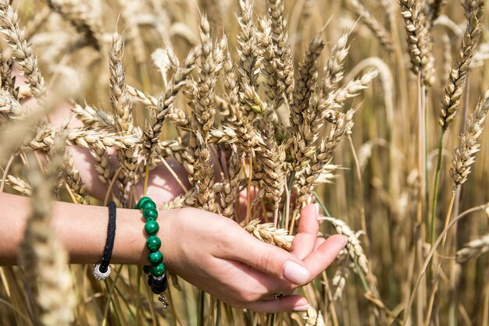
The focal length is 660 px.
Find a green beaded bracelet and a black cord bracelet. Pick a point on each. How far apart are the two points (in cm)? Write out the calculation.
Green beaded bracelet: pixel (153, 249), depth ≈ 52.7 cm
Black cord bracelet: pixel (108, 247), depth ≈ 52.4 cm
Difference across the image ≈ 3.5 cm
Depth difference = 52.7 − 52.4 = 0.3 cm
Total distance = √(difference across the image² + depth difference²) = √(3.5² + 0.3²) = 3.5 cm
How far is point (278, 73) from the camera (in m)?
0.51
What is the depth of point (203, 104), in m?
0.50
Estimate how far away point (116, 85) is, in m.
0.52
